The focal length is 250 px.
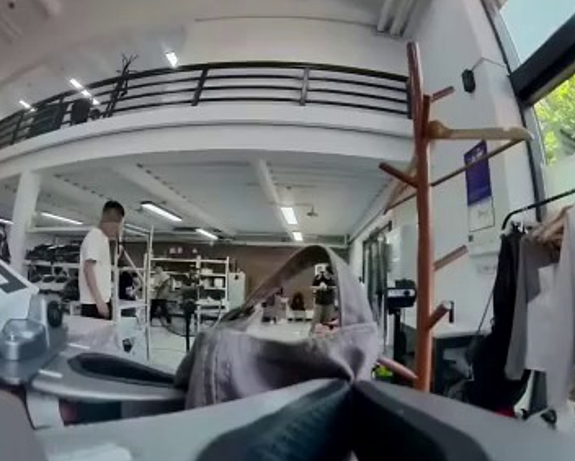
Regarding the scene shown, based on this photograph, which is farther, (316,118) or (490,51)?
(316,118)

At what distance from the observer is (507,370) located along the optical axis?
677 millimetres

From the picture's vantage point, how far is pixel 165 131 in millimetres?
2569

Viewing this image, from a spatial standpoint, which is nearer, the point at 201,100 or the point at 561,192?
the point at 561,192

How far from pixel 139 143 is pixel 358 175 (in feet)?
8.82

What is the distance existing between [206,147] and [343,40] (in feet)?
7.59

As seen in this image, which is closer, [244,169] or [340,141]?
[340,141]

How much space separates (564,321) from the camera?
0.47 m

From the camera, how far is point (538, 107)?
1100mm

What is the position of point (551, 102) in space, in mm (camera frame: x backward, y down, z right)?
(-977, -958, 1655)

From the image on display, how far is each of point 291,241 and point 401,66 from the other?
11.352ft

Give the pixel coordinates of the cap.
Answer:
(273, 352)

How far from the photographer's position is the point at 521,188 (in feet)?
3.62

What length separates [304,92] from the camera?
2664mm

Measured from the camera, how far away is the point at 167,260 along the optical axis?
519.2 centimetres

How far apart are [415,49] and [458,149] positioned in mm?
1633

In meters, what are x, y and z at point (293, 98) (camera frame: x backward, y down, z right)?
(-2.672, -1.464, 0.013)

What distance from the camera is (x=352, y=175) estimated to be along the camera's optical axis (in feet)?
11.02
